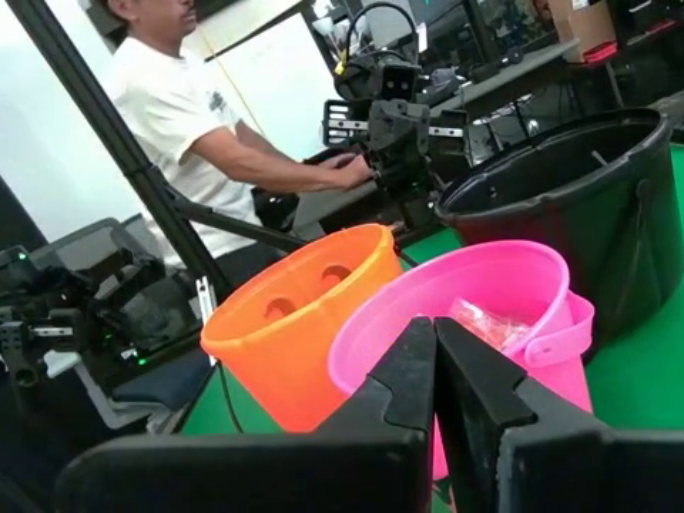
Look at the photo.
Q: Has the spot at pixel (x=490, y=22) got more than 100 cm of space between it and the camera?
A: yes
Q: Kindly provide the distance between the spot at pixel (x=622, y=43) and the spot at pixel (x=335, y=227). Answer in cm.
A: 211.3
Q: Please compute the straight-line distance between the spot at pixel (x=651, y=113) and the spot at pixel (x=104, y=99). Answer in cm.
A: 68.7
